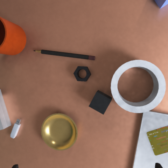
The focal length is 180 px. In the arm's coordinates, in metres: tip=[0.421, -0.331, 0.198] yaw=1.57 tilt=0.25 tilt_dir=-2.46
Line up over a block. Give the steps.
Block: at (100, 102)
Spot straight below the gripper: (105, 106)
Error right in the picture ~ -0.009 m
Error up in the picture ~ 0.009 m
Picture right, in the arm's axes = (cos(yaw), sin(yaw)) = (cos(1.57), sin(1.57)) = (0.001, 1.000)
Picture up, in the arm's axes = (-sin(yaw), cos(yaw)) = (-1.000, 0.001)
Move = error right * picture right + error up * picture up = -0.009 * (0.001, 1.000) + 0.009 * (-1.000, 0.001) = (-0.009, -0.009) m
Target = tip + move = (0.421, -0.331) + (-0.009, -0.009) = (0.412, -0.340) m
Length of the move = sqrt((-0.009)**2 + (-0.009)**2) = 0.013 m
Lined up before moving (within 0.02 m)? 0.013 < 0.02, so yes
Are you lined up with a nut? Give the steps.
Nut: at (77, 75)
Spot straight below the gripper: (105, 106)
Error right in the picture ~ -0.061 m
Error up in the picture ~ 0.064 m
Picture right, in the arm's axes = (cos(yaw), sin(yaw)) = (cos(1.57), sin(1.57)) = (0.001, 1.000)
Picture up, in the arm's axes = (-sin(yaw), cos(yaw)) = (-1.000, 0.001)
Move = error right * picture right + error up * picture up = -0.061 * (0.001, 1.000) + 0.064 * (-1.000, 0.001) = (-0.064, -0.061) m
Target = tip + move = (0.421, -0.331) + (-0.064, -0.061) = (0.357, -0.392) m
Length of the move = sqrt((-0.064)**2 + (-0.061)**2) = 0.088 m
Lined up (within 0.02 m)? 0.088 >= 0.02, so no
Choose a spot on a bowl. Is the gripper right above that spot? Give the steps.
Bowl: at (59, 131)
Spot straight below the gripper: (105, 106)
Error right in the picture ~ -0.107 m
Error up in the picture ~ -0.066 m
Picture right, in the arm's axes = (cos(yaw), sin(yaw)) = (cos(1.57), sin(1.57)) = (0.001, 1.000)
Picture up, in the arm's axes = (-sin(yaw), cos(yaw)) = (-1.000, 0.001)
Move = error right * picture right + error up * picture up = -0.107 * (0.001, 1.000) + (-0.066) * (-1.000, 0.001) = (0.066, -0.107) m
Target = tip + move = (0.421, -0.331) + (0.066, -0.107) = (0.487, -0.438) m
Length of the move = sqrt(0.066**2 + (-0.107)**2) = 0.126 m
Lined up (within 0.02 m)? 0.126 >= 0.02, so no
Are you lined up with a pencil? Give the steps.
Pencil: at (66, 54)
Spot straight below the gripper: (105, 106)
Error right in the picture ~ -0.087 m
Error up in the picture ~ 0.109 m
Picture right, in the arm's axes = (cos(yaw), sin(yaw)) = (cos(1.57), sin(1.57)) = (0.001, 1.000)
Picture up, in the arm's axes = (-sin(yaw), cos(yaw)) = (-1.000, 0.001)
Move = error right * picture right + error up * picture up = -0.087 * (0.001, 1.000) + 0.109 * (-1.000, 0.001) = (-0.109, -0.087) m
Target = tip + move = (0.421, -0.331) + (-0.109, -0.087) = (0.312, -0.418) m
Length of the move = sqrt((-0.109)**2 + (-0.087)**2) = 0.139 m
Lined up (within 0.02 m)? 0.139 >= 0.02, so no
